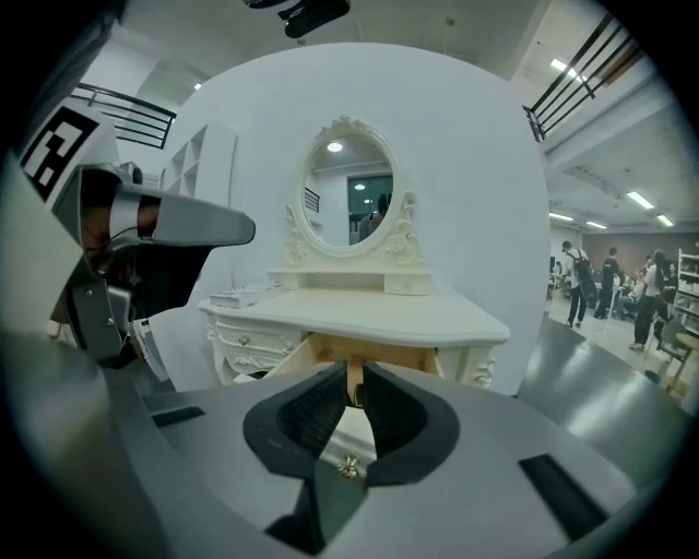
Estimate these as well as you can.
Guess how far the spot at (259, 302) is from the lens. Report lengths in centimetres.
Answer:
51.6 cm.
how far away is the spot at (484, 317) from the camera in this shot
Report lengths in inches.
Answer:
About 13.6 in from the camera.
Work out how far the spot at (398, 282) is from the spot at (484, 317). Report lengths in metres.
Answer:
Somewhere around 0.305 m.
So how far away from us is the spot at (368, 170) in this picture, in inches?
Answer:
Roughly 27.2 in from the viewpoint.
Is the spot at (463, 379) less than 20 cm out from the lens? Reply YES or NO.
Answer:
NO
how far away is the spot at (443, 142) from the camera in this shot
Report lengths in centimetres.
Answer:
55.9 cm, roughly.
